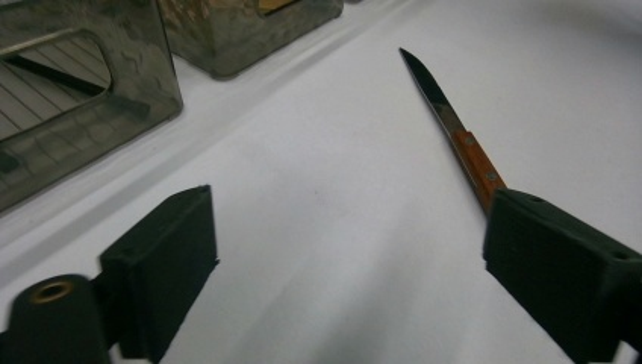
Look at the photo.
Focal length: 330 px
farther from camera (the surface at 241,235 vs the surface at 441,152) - The surface at 441,152.
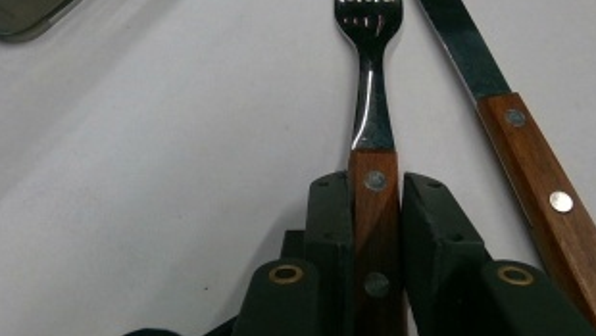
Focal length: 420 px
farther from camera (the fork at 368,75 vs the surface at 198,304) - The fork at 368,75.
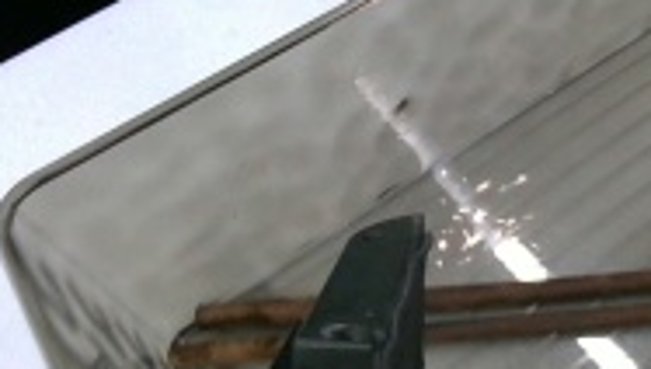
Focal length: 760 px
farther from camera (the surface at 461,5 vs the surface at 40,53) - The surface at 40,53.
